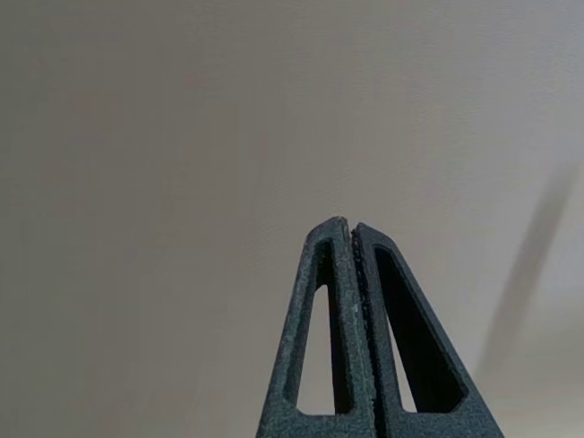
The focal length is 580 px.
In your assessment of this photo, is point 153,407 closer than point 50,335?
No

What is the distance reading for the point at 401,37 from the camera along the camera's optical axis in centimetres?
40.7

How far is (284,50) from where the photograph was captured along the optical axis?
403 mm

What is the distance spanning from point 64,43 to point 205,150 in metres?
0.12

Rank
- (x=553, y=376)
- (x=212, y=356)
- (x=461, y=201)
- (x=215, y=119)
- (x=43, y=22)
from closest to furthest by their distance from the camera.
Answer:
1. (x=43, y=22)
2. (x=215, y=119)
3. (x=461, y=201)
4. (x=212, y=356)
5. (x=553, y=376)

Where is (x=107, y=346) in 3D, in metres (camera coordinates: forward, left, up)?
(0.545, 0.175, -0.120)

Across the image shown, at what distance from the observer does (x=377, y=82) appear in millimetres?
424

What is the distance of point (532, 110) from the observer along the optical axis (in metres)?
0.45

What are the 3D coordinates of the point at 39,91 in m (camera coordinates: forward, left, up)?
(0.399, 0.169, 0.085)

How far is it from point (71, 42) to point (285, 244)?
8.81 inches

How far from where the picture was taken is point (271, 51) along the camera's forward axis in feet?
1.32

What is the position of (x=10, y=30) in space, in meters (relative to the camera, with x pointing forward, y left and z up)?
(0.375, 0.176, 0.118)

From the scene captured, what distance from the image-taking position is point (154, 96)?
0.41 meters

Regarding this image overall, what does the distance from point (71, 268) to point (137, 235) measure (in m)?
0.07

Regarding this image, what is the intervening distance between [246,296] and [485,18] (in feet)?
0.97

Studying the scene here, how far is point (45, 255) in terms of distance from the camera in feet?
1.57

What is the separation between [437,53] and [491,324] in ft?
1.00

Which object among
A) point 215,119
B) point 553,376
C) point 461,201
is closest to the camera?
point 215,119

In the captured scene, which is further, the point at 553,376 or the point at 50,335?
the point at 553,376

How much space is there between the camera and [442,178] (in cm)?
48.1

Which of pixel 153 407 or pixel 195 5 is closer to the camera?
pixel 195 5

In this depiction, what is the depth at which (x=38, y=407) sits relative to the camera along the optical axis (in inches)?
23.04

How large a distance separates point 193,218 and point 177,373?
0.19 metres
